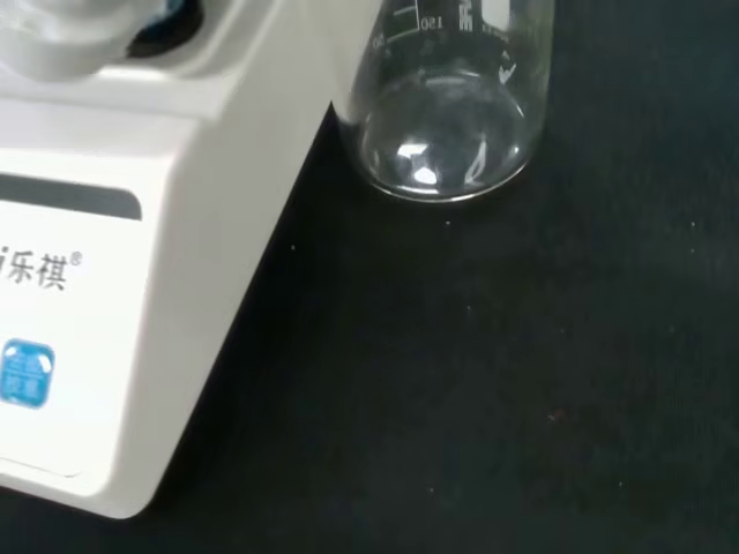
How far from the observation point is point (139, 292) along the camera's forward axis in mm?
148

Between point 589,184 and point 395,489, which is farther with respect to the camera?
point 589,184

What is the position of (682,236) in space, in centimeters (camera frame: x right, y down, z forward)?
(8.6, -1.2, 19.8)

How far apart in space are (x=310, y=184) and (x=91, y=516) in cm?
11.6

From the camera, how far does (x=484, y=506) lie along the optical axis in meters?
0.17

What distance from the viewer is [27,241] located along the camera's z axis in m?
0.15

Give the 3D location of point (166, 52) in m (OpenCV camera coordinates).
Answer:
(-0.047, -0.052, 0.163)

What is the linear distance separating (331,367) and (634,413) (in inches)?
3.08

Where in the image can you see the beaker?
(450, 105)

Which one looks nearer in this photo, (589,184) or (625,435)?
(625,435)

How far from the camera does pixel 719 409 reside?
0.17m

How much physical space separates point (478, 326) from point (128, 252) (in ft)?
0.31

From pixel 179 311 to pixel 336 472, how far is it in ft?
0.19

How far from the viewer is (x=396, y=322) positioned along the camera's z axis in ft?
0.65

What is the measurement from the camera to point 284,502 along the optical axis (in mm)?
176

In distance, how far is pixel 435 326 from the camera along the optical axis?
0.20 meters

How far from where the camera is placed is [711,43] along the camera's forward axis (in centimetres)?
23.6
